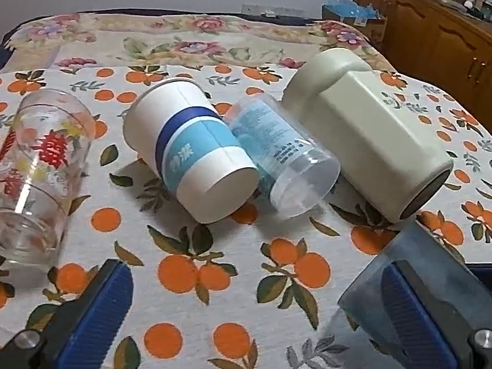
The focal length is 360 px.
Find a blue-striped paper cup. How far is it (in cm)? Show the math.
Position in the image: (172, 126)
Opposite edges: (143, 92), (242, 203)
Size in the image = sqrt((242 - 143)^2 + (203 - 92)^2) = 149 px
Physical size ≈ 10.1 cm
Distance = focal length * physical size / size in the image = 360 * 10.1 / 149 = 24.4 cm
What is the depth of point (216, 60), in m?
1.045
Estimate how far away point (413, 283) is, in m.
0.096
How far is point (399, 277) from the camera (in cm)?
10.2
